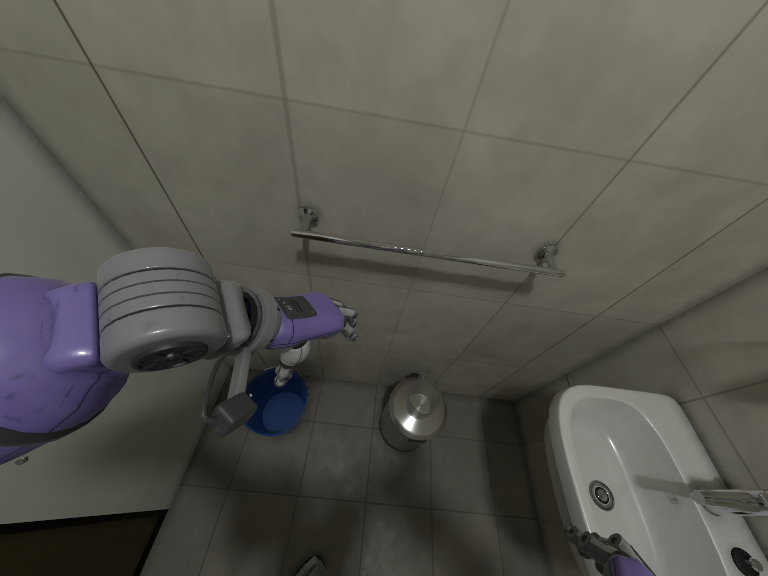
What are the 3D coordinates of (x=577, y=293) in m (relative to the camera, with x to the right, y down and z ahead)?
(0.550, 0.016, 0.772)

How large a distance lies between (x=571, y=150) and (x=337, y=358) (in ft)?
3.708

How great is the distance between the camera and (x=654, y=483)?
70.9 cm

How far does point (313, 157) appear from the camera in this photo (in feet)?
1.697

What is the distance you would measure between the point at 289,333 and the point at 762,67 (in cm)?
70.6

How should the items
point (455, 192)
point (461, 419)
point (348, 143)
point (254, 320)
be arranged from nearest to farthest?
point (254, 320) < point (348, 143) < point (455, 192) < point (461, 419)

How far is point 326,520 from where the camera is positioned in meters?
1.156

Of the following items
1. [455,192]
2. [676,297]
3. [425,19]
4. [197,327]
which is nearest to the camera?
[197,327]

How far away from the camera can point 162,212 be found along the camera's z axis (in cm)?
65.4

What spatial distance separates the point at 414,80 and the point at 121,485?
4.453 feet

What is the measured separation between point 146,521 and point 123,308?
4.660ft

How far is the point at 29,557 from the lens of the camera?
2.094 ft

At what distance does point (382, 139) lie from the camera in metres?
0.481

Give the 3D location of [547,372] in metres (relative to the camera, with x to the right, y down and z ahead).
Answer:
(0.735, 0.380, 1.219)

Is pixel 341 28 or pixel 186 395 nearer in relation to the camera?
pixel 341 28

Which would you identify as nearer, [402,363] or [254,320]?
[254,320]

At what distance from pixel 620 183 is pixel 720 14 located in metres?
0.228

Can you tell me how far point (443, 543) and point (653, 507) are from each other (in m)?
0.827

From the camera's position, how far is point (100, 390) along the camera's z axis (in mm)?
181

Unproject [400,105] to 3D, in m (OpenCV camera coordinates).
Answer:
(0.027, -0.294, 0.438)

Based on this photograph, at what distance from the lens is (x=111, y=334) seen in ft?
0.512

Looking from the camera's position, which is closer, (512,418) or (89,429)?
(89,429)

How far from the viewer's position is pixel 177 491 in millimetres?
1150
